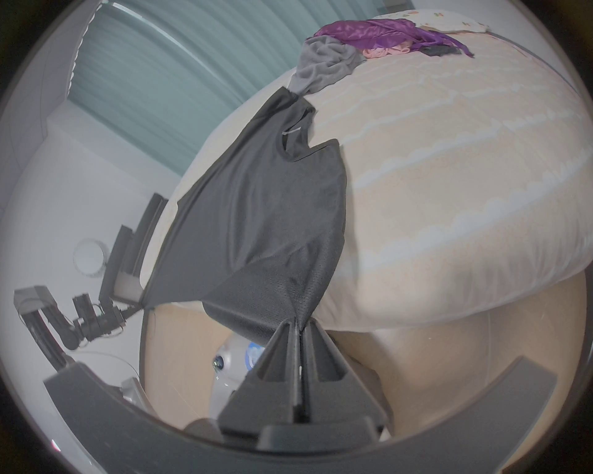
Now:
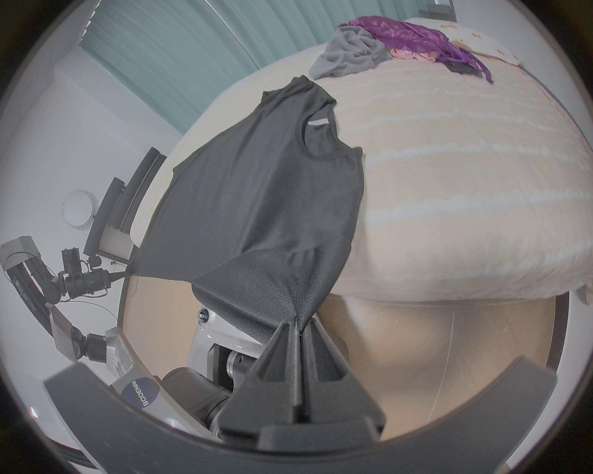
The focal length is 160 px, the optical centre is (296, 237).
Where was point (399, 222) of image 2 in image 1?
[424, 255]
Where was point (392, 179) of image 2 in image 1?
[404, 196]
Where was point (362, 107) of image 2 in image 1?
[348, 115]
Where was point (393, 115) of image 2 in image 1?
[385, 116]
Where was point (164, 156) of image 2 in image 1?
[167, 200]
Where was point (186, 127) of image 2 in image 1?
[184, 168]
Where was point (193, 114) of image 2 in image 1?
[189, 154]
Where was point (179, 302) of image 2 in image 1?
[197, 343]
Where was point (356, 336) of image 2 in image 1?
[387, 364]
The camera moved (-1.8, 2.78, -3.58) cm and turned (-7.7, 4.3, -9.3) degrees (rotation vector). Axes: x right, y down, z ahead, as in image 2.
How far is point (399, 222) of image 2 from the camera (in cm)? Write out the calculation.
Match in image 1: (424, 255)
Lens distortion: too large to triangulate
Depth by eye: about 13.7 cm
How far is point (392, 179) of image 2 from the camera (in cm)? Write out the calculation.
Match in image 1: (404, 196)
Lens distortion: too large to triangulate
Depth by eye: about 15.2 cm
